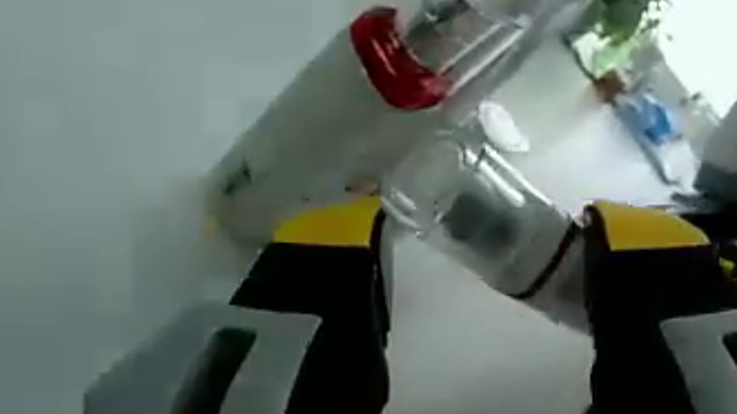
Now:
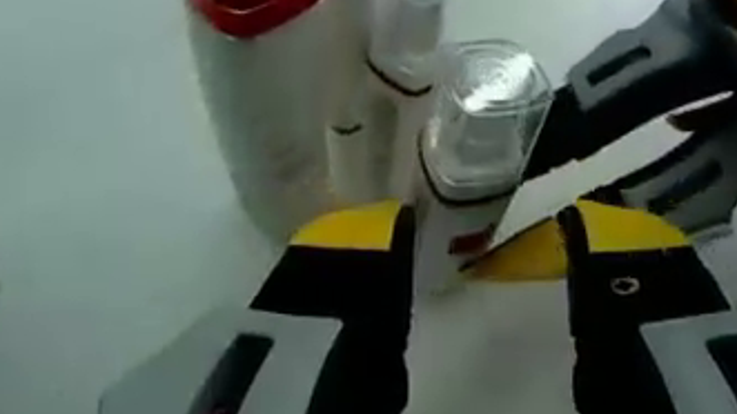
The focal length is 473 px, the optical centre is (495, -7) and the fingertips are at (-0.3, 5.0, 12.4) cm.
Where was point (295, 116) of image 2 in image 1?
[334, 170]
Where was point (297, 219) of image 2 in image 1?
[279, 218]
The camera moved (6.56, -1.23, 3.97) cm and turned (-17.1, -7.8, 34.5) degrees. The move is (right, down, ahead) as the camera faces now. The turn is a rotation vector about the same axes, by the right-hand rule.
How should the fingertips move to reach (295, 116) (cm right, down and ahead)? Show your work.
Same point in image 1: (334, 170)
Lens distortion: too large to triangulate
Estimated depth ~ 14.3 cm
Right of the camera ~ -6.7 cm
Down from the camera ~ 4.1 cm
From the fingertips = (right, down, depth) - fingertips = (-6.7, 4.1, 14.3) - (-0.3, 5.0, 12.4) = (-6.4, -0.9, 1.9) cm
Between the fingers? no
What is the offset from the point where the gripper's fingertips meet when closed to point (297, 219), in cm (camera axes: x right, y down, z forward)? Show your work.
Same point in image 1: (279, 218)
Lens distortion: too large to triangulate
Estimated depth ~ 16.8 cm
Right of the camera ~ -8.3 cm
Down from the camera ~ 9.4 cm
From the fingertips = (right, down, depth) - fingertips = (-8.3, 9.4, 16.8) - (-0.3, 5.0, 12.4) = (-8.0, 4.4, 4.4) cm
Between the fingers? no
